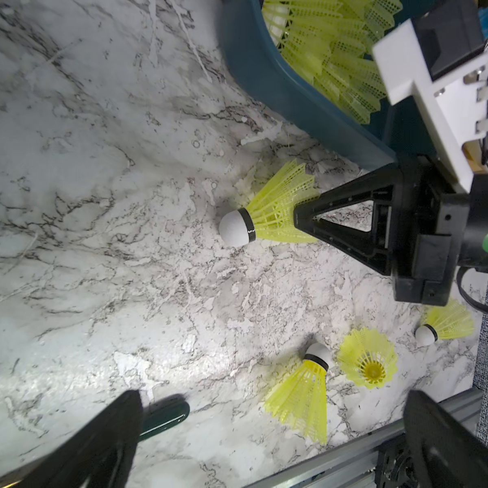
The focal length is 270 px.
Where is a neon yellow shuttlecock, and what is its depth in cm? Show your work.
Position in the image: (367, 356)
Opposite edges: (343, 342), (393, 374)
Apparent size = √((393 − 343)² + (374 − 342)²) = 59 px
Real size ≈ 6.5 cm
Distance from the camera = focal length × real size / apparent size = 270 × 6.5 / 59 = 29.7 cm
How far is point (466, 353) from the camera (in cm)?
54.6
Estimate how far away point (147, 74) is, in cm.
18.1
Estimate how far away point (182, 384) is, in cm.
21.5
